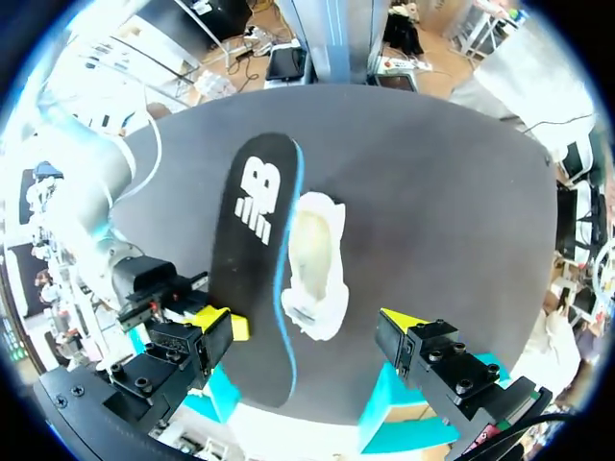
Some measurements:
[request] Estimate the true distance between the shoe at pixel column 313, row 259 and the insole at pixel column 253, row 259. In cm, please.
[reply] about 24.2 centimetres
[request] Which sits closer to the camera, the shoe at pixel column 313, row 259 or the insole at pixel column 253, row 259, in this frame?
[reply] the insole
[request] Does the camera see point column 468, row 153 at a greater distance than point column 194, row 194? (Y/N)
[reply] N
